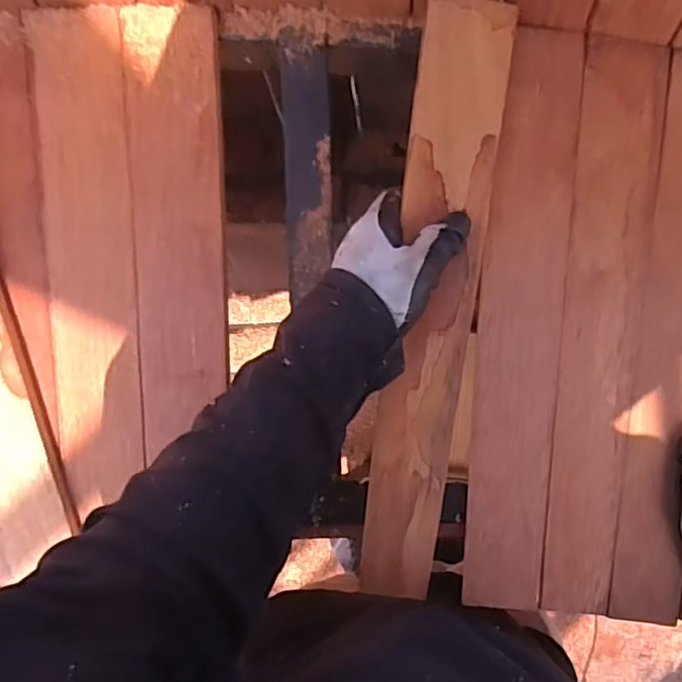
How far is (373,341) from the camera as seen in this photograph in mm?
401

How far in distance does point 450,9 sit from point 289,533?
37.7 centimetres

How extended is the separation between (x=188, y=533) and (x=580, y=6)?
442 mm

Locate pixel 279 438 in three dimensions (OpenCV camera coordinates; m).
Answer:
(-0.032, 0.059, 0.368)

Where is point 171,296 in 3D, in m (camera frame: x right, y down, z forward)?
(-0.115, -0.025, 0.492)

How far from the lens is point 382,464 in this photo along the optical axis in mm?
445

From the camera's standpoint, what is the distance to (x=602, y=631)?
1.162 meters

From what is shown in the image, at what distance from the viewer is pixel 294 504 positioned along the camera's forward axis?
37.8cm

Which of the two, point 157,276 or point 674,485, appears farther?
point 157,276

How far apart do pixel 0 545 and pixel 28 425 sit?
0.084 m

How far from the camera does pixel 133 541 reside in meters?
0.327

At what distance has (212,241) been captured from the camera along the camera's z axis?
495 millimetres

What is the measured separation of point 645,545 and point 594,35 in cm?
37.8

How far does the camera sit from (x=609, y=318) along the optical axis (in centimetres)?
45.1

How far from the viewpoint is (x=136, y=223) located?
0.503 metres

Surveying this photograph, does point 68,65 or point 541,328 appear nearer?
point 541,328

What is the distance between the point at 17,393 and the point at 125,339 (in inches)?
3.07

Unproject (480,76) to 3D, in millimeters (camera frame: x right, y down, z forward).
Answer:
(104, -179, 476)

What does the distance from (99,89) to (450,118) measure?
0.248 m

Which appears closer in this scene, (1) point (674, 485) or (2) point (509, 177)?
(1) point (674, 485)

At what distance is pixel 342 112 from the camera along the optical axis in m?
0.708
